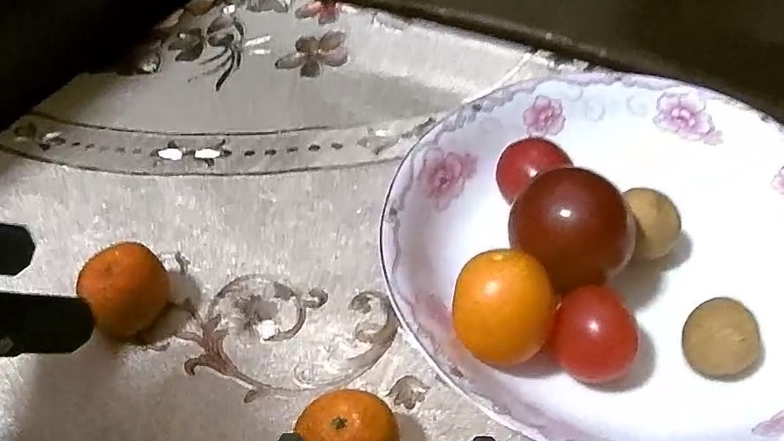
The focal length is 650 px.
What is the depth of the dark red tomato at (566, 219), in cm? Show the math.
Real size: about 3.9 cm
Endpoints: (529, 182), (616, 271)
Apparent size = sqrt((616 - 529)^2 + (271 - 182)^2) = 124 px
Depth = focal length * real size / apparent size = 650 * 3.9 / 124 = 20.4 cm
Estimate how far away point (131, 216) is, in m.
0.274
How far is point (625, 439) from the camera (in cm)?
17.9
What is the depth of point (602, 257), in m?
0.189
